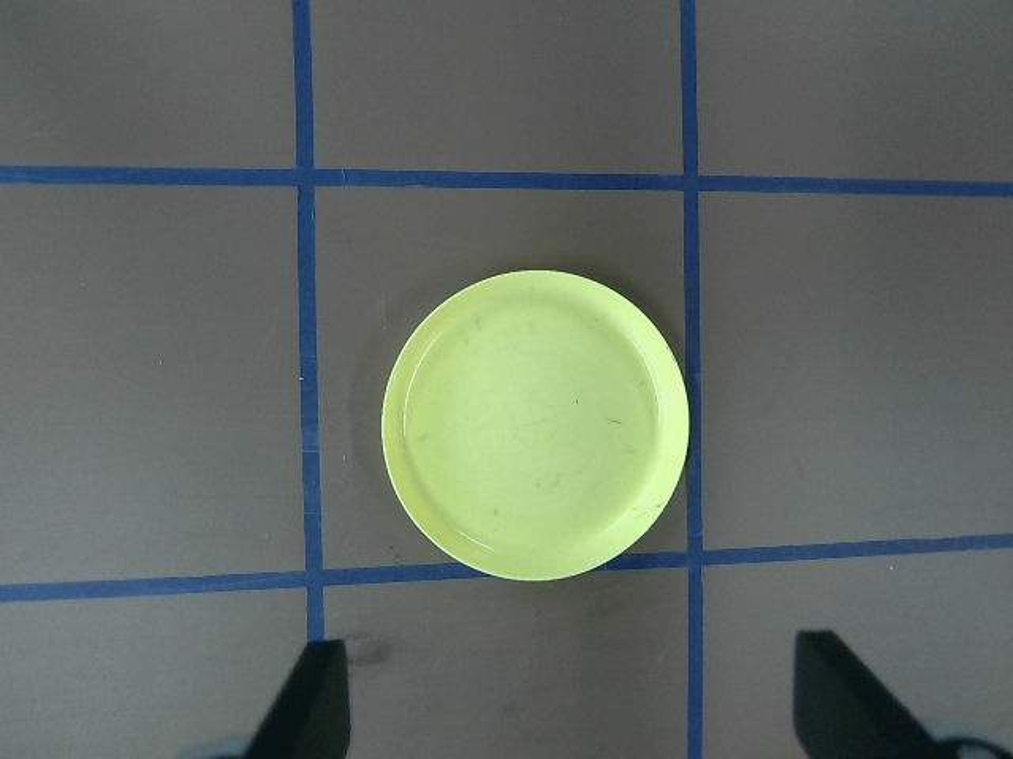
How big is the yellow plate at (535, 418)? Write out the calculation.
Real size ≈ 18.6 cm
Opposite edges: (534, 271), (534, 579)
Size in the image = 579 − 271 = 308 px
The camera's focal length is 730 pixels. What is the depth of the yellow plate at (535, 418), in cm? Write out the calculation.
Distance = focal length × real size ÷ size in the image = 730 × 18.6 ÷ 308 = 44.1 cm
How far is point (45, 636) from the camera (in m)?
0.420
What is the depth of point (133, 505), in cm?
42.4
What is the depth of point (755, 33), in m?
0.461
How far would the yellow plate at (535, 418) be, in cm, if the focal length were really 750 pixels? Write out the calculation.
Distance = focal length × real size ÷ size in the image = 750 × 18.6 ÷ 308 = 45.3 cm
